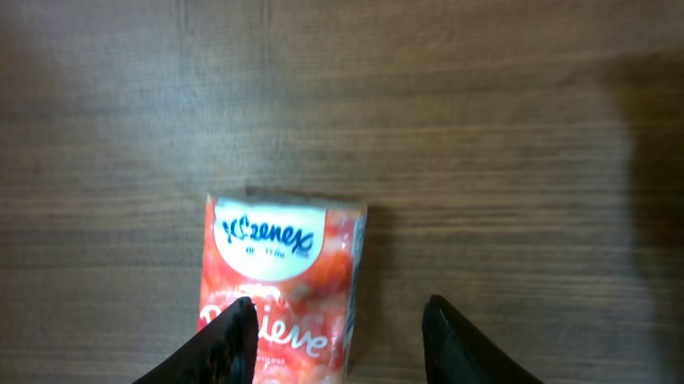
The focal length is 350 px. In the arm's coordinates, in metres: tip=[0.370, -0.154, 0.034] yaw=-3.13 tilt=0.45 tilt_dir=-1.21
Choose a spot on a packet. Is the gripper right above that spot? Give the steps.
Packet: at (283, 243)
Spot straight below the gripper: (347, 296)
Error right in the image: about -0.020 m
Error up in the image: about 0.017 m
Image right, in the arm's axes = (cos(yaw), sin(yaw)) = (cos(-3.13), sin(-3.13)) = (-1.000, -0.012)
Image up, in the arm's axes = (-sin(yaw), cos(yaw)) = (0.012, -1.000)
Move = error right * image right + error up * image up = -0.020 * (-1.000, -0.012) + 0.017 * (0.012, -1.000) = (0.020, -0.017) m
New position = tip + move = (0.370, -0.154) + (0.020, -0.017) = (0.390, -0.171) m
Distance to move = sqrt(0.020^2 + (-0.017)^2) = 0.026 m
Lined up (within 0.02 m)? 0.026 >= 0.02, so no
